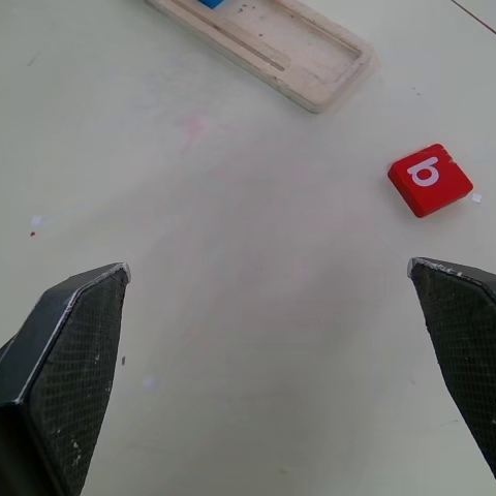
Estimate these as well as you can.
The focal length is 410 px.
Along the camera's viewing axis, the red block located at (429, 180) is 19.6cm out.
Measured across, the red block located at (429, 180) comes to 3.0cm.
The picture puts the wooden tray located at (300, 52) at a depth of 23.6cm.
